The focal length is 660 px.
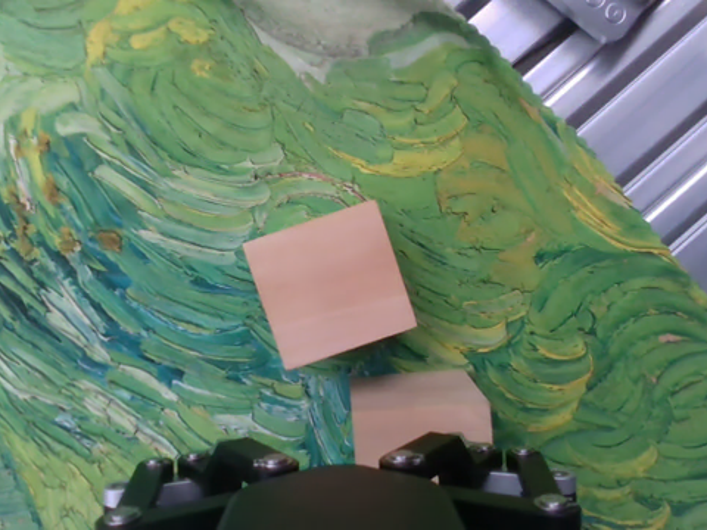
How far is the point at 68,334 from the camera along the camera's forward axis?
33.7 cm

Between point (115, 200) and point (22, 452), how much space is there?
0.14m

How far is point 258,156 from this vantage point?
336mm

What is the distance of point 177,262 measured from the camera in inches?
13.30

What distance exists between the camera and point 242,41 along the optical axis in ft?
1.09

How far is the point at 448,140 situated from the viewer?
0.34 meters

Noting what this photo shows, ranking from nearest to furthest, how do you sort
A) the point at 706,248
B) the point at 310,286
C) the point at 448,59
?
the point at 310,286
the point at 448,59
the point at 706,248

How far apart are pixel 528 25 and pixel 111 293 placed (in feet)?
0.83

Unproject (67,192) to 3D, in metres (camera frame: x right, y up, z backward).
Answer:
(-0.144, 0.037, -0.334)

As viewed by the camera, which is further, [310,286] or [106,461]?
[106,461]

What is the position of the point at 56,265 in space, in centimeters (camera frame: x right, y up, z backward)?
(-15.0, 0.0, -33.6)

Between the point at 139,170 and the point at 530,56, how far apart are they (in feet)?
0.68

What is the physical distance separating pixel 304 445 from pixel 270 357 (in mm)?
49

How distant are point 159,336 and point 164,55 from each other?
0.14 m

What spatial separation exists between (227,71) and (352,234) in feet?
0.38

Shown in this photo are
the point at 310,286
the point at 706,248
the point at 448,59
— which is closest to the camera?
the point at 310,286

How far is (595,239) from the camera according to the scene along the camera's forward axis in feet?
1.13

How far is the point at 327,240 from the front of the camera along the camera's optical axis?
282mm

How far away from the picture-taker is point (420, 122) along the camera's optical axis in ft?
1.11

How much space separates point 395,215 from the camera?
0.34 metres

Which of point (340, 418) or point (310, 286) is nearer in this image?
point (310, 286)

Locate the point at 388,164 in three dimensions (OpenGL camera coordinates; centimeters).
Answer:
(1.8, 5.2, -33.9)
